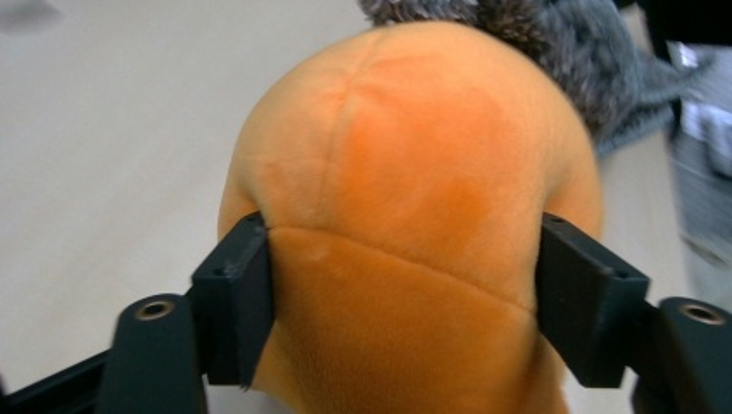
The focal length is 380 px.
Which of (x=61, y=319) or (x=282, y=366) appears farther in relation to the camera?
(x=61, y=319)

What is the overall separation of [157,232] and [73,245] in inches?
1.68

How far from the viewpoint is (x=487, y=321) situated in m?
0.078

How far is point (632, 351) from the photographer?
67 mm

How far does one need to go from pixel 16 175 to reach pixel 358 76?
0.246m

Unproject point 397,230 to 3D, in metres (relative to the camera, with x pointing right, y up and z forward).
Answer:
(0.007, -0.005, 0.077)

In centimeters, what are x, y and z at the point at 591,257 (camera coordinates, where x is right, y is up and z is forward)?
(4.2, -1.0, 7.0)

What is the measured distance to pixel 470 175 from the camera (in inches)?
3.09

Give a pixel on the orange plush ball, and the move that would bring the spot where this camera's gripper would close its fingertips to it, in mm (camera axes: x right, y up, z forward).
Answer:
(406,214), offset (-1, 6, -36)

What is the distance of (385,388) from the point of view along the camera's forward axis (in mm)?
82

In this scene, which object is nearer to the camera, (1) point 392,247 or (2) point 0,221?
(1) point 392,247

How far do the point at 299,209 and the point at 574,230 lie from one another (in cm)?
6.2

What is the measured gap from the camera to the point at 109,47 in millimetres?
301

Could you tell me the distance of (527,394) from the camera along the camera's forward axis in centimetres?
8.4

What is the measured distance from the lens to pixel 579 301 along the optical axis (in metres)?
0.071

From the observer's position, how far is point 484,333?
0.257 ft

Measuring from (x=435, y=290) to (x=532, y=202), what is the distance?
0.097 ft

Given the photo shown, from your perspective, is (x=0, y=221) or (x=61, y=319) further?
(x=0, y=221)
